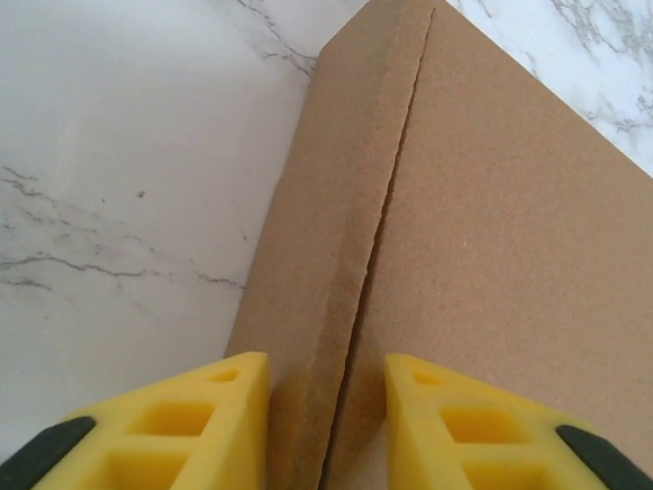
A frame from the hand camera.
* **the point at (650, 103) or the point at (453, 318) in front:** the point at (453, 318)
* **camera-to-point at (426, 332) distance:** 4.0 in
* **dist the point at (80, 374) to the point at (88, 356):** 0.2 in
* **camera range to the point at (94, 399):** 4.3 in
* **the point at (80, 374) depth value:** 4.2 in
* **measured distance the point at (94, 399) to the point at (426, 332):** 3.3 in
